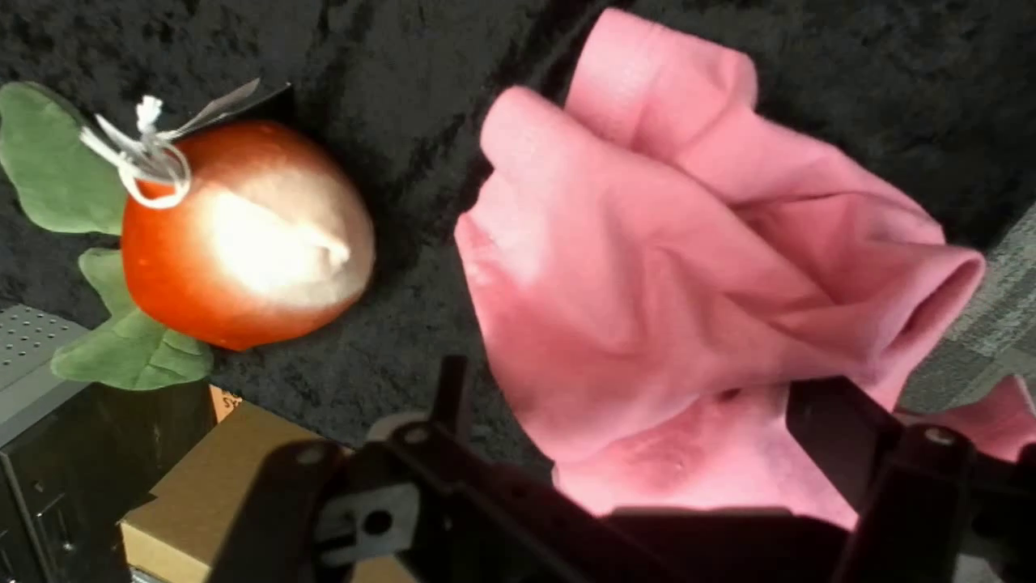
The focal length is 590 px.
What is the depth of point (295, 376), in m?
0.300
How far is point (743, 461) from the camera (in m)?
0.156
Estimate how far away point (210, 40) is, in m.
0.218
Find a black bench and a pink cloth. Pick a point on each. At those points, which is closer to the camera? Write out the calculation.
Black bench: pixel (405, 64), depth ≈ 20.3 cm
Pink cloth: pixel (689, 244), depth ≈ 15.0 cm
Compare the depths: 15.0 < 20.3
Closer to the camera: pink cloth
